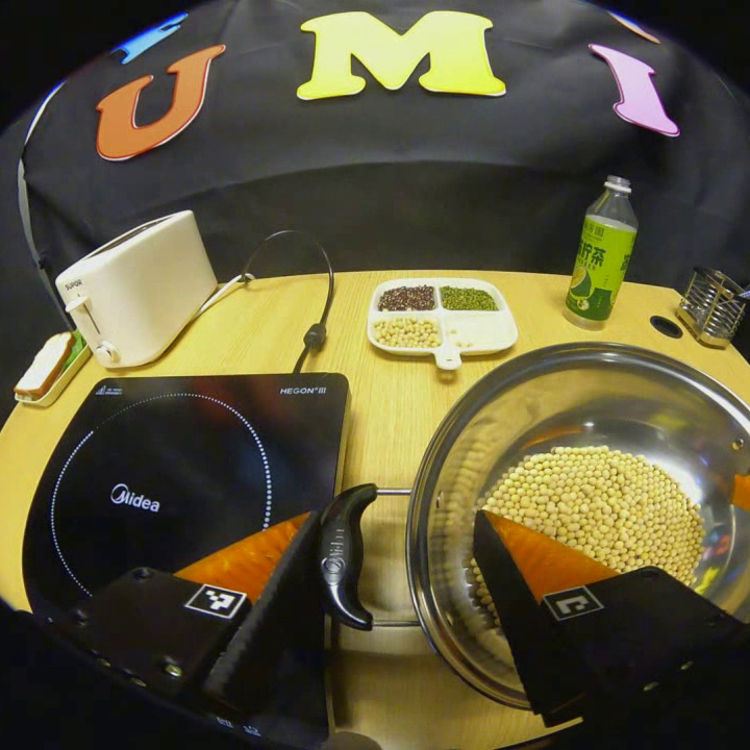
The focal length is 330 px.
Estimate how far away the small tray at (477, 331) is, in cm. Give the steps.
Actual size ≈ 15.2 cm
Edges: (367, 323), (515, 323)
Size in the image = 515 − 367 = 148 px
Distance = focal length × actual size / size in the image = 330 × 15.2 / 148 = 33.9 cm
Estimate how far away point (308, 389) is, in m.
0.22
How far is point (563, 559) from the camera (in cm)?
9.3
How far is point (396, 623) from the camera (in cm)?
13.7
